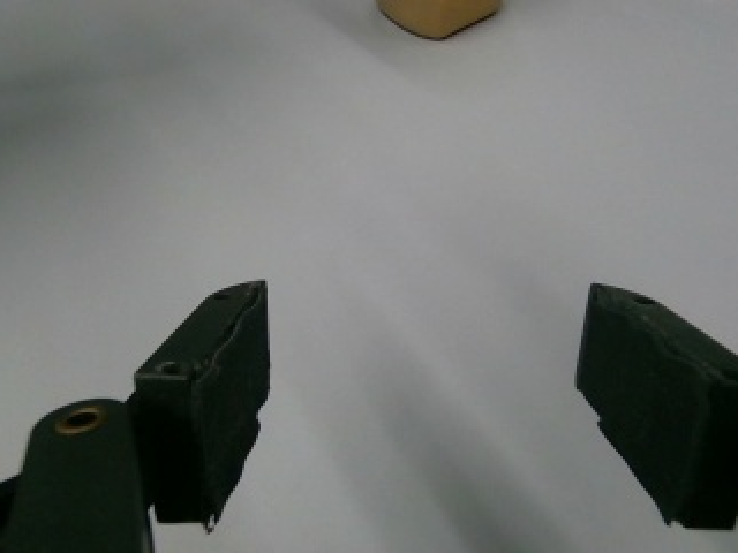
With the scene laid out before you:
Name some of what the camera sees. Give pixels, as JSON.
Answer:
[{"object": "cup", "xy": [439, 12]}]

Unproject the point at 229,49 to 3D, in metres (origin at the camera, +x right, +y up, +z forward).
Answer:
(-0.088, 0.143, 0.316)

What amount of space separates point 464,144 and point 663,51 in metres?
0.116

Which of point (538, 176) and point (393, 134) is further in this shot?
point (393, 134)

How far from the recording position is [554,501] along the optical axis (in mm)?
146

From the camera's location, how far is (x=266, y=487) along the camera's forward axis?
0.163 metres

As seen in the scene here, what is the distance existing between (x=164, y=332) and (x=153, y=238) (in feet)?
0.177

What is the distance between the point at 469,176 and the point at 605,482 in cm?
13.3

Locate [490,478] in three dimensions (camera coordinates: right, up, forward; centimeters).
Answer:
(3.7, -6.2, 15.3)

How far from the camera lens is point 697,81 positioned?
233 mm

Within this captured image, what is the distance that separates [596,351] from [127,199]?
0.233 m

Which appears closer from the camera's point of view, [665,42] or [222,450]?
[222,450]

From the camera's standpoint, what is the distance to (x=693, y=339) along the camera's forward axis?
0.251 ft

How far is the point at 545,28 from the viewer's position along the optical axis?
0.901 ft

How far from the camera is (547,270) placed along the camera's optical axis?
0.624 ft

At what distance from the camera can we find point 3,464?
0.599ft

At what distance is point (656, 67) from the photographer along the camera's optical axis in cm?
24.3
